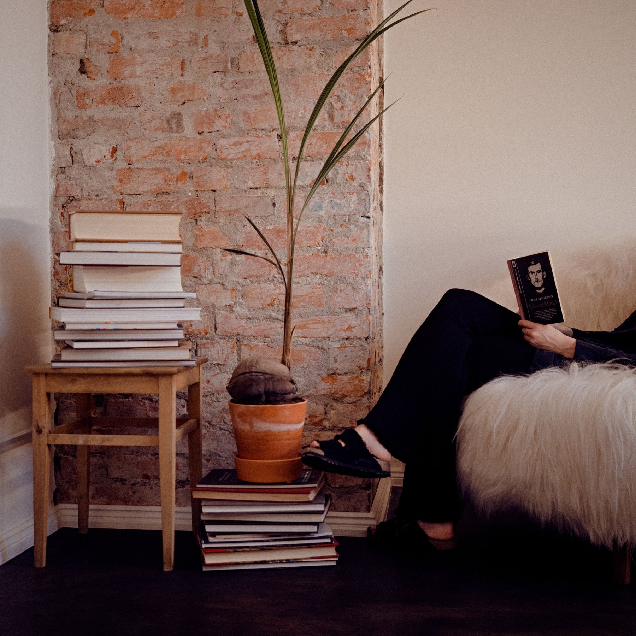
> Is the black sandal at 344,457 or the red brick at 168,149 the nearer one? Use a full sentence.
Depth-wise, of the black sandal at 344,457 and the red brick at 168,149, the nearer is the black sandal.
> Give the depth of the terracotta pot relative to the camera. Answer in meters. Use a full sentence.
The terracotta pot lies at roughly 2.14 m from the camera.
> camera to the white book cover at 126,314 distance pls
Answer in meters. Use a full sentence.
In this image, the depth of the white book cover at 126,314 is roughly 2.18 m.
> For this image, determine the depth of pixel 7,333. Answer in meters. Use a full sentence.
From the lens, pixel 7,333 is about 2.27 m away.
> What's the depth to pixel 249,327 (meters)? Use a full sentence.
The range from the camera to pixel 249,327 is 2.47 m.
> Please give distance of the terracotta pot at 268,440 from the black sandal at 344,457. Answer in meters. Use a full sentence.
As the crow flies, the terracotta pot at 268,440 to the black sandal at 344,457 is 0.19 m.
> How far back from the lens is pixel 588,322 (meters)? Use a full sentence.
The estimated depth of pixel 588,322 from the camera is 2.55 m.
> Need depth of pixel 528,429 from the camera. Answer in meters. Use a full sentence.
Relative to the camera, pixel 528,429 sits at a depth of 2.00 m.
